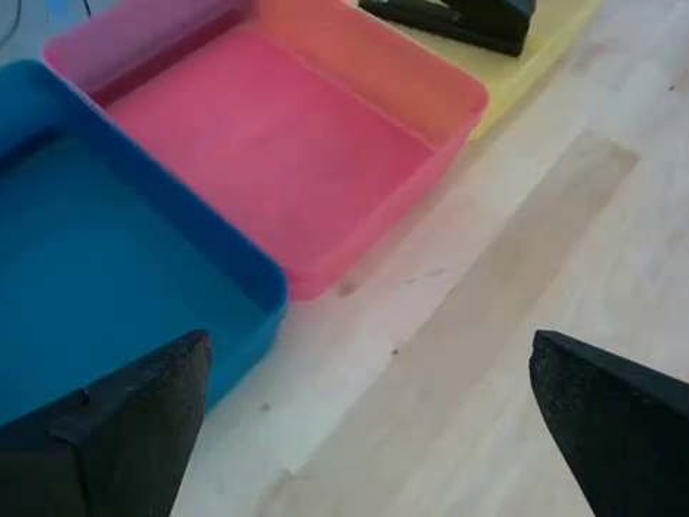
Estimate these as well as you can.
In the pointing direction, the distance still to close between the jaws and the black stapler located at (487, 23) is 13.9in.
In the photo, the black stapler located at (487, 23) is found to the right of the gripper.
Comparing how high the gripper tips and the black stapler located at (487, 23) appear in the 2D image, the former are lower.
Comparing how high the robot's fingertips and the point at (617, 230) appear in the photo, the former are lower.
